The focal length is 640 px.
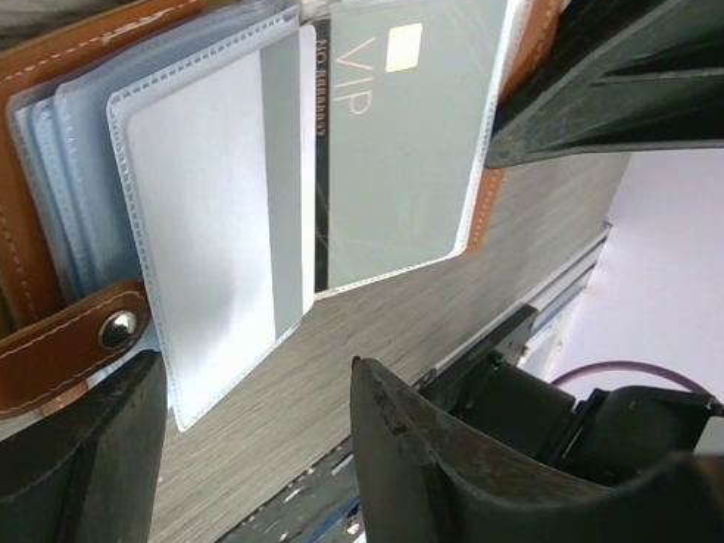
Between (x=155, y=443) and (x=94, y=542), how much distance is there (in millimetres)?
45

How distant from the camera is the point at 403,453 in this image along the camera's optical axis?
8.9 cm

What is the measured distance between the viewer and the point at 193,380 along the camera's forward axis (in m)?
0.152

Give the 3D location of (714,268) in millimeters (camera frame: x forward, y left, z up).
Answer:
(639, -320, 2)

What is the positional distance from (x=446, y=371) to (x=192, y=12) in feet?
1.035

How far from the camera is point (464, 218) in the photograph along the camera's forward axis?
0.678 ft

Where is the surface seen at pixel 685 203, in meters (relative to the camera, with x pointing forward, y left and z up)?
(0.634, -0.292, 0.062)

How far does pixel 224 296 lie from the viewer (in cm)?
15.1

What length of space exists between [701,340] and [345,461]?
472 mm

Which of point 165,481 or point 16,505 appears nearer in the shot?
point 16,505

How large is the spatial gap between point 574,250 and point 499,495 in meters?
0.540

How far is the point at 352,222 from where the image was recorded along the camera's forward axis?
0.182 metres

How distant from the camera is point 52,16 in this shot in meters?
0.105

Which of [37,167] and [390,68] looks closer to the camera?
[37,167]

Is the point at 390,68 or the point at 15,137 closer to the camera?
the point at 15,137

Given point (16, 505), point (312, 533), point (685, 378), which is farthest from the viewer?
point (685, 378)

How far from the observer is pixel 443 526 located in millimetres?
71

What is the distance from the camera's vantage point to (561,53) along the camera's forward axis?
0.597 feet

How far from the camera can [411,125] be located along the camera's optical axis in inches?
6.74

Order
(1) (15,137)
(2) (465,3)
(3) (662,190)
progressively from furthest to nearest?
(3) (662,190) > (2) (465,3) > (1) (15,137)

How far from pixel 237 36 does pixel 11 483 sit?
91 millimetres

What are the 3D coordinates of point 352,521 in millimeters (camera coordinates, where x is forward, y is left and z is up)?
(365, 6, -144)

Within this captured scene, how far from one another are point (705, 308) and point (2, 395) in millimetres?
669
